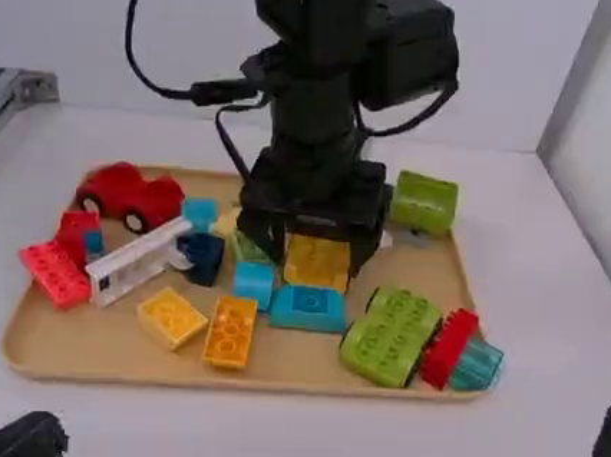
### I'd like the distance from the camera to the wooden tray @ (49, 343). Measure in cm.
Roughly 43.3 cm from the viewpoint.

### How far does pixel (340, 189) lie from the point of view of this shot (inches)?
Roughly 16.5 in from the viewpoint.

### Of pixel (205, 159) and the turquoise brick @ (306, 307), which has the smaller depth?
Should be the turquoise brick @ (306, 307).

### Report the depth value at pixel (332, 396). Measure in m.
0.428 m, roughly.

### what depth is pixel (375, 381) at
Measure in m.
Somewhere near 0.434 m.

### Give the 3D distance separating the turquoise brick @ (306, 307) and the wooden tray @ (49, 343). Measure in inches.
7.8 in or so.

